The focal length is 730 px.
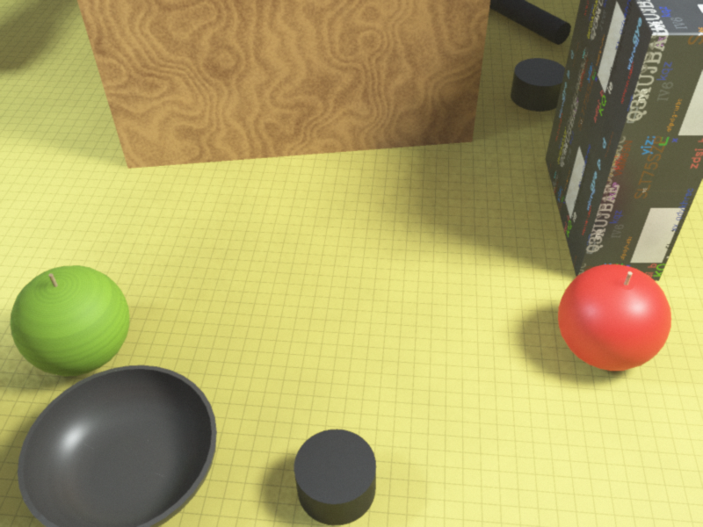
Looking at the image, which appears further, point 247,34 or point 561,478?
point 247,34

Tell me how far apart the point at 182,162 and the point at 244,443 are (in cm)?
29.8

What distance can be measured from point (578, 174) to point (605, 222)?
56 millimetres

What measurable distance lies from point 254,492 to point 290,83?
338mm

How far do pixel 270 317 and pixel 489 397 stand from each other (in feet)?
0.55

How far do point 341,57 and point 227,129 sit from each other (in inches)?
4.74

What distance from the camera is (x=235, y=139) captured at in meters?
0.65

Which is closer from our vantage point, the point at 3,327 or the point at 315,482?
the point at 315,482

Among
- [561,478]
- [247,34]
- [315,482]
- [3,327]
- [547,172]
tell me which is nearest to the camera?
[315,482]

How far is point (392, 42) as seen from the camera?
0.59 metres

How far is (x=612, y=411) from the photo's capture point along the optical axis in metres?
0.47

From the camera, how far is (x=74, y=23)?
2.783 ft

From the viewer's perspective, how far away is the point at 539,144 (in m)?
0.67

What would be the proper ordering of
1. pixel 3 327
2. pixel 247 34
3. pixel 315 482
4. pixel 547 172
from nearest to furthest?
pixel 315 482
pixel 3 327
pixel 247 34
pixel 547 172

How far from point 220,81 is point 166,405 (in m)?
0.28

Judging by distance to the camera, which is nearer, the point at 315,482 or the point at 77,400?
the point at 315,482

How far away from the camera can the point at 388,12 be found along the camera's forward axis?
57.6 centimetres

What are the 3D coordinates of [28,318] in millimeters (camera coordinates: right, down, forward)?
(-203, 34, 456)

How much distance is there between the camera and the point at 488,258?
0.57 metres

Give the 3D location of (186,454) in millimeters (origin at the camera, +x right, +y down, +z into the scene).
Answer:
(-102, 119, 450)

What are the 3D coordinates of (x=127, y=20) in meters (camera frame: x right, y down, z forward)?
(-0.172, -0.187, 0.558)

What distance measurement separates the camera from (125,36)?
1.861 ft

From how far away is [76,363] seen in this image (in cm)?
46.6
